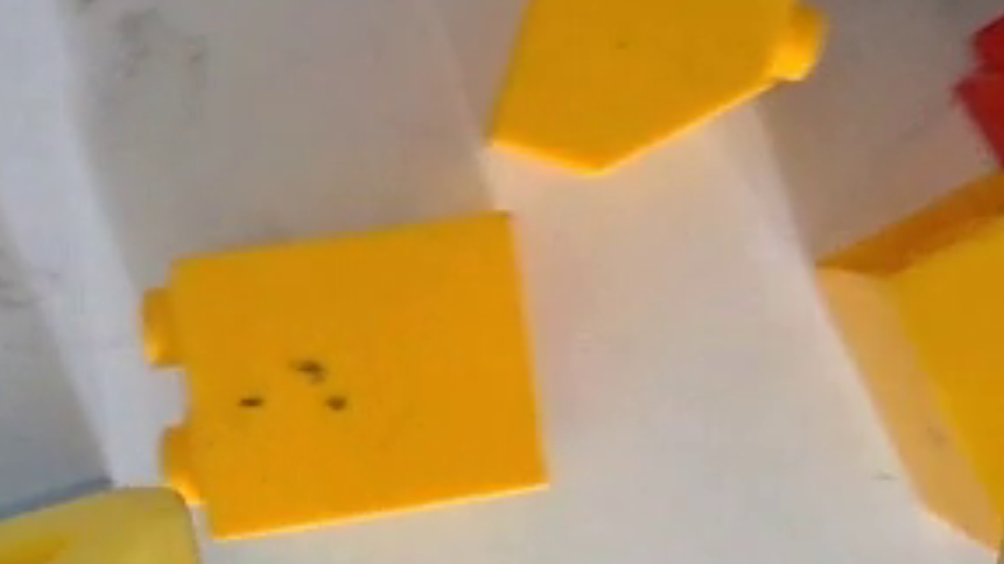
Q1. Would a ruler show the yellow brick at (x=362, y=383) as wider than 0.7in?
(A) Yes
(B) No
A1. (A) Yes

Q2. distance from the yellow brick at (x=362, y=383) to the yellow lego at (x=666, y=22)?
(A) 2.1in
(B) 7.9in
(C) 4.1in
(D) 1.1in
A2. (A) 2.1in

